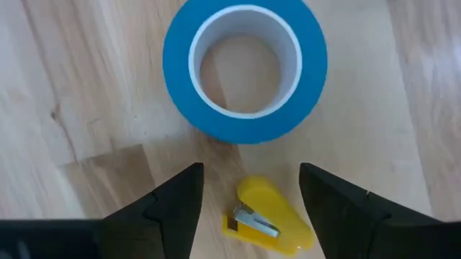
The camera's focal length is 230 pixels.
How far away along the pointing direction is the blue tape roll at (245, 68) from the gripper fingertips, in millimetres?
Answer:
16mm
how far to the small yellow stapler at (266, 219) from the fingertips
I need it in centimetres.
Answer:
2.1cm
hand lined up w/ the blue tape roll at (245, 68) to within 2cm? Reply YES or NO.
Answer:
NO
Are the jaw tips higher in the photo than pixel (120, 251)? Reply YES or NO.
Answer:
YES
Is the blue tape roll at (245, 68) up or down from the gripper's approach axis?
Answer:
up
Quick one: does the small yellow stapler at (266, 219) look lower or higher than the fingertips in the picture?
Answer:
lower
